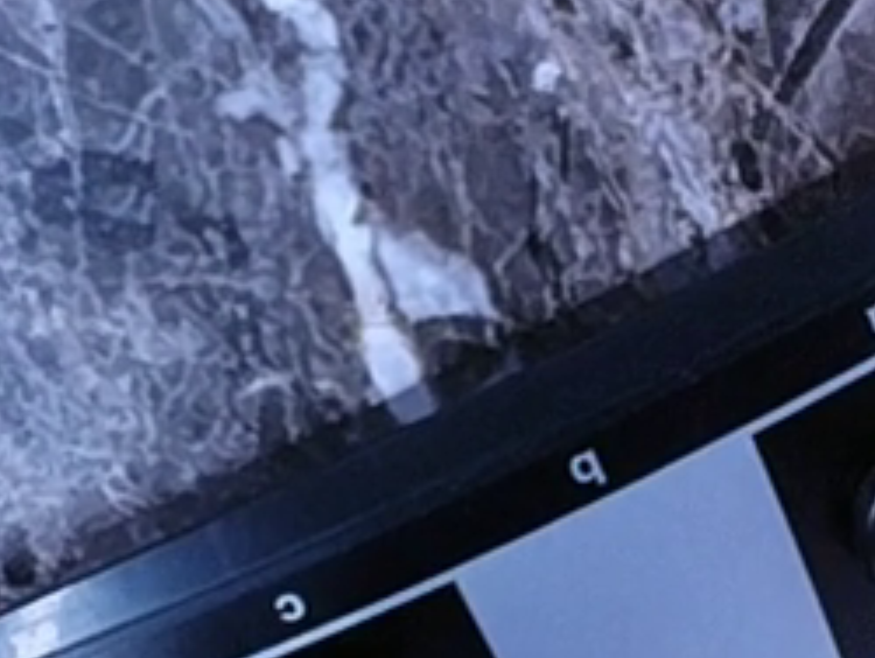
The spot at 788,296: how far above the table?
around 1.6 cm

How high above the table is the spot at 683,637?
around 1.7 cm

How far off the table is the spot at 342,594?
around 1.7 cm

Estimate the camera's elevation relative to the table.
around 12.3 cm

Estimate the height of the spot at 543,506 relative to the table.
around 1.7 cm

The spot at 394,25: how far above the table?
around 0.0 cm

